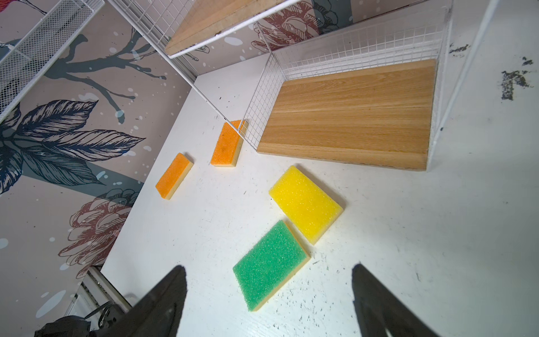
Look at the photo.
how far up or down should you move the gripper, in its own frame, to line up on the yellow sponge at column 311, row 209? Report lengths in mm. It's 104 mm down.
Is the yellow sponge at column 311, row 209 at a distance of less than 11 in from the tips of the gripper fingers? yes
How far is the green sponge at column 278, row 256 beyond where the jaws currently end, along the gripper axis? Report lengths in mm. Around 139 mm to go.
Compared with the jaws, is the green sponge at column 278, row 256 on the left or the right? The answer is right.
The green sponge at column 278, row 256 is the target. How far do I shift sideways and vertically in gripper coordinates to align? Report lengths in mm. Shift 17 mm right and 161 mm down.
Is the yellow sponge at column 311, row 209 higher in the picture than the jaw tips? Yes.
